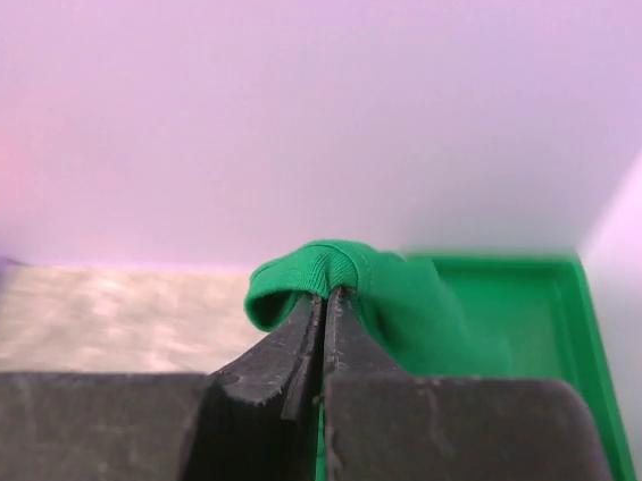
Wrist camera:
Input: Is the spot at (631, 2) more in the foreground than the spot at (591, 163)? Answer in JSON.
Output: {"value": true}
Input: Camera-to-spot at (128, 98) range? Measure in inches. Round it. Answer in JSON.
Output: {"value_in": 18}
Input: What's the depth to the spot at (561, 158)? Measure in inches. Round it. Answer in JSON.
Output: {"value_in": 17}
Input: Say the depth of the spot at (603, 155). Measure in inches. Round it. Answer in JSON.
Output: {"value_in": 17}
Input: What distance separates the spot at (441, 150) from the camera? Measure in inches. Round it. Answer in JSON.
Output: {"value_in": 18}
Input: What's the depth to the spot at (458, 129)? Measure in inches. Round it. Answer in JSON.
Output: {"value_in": 17}
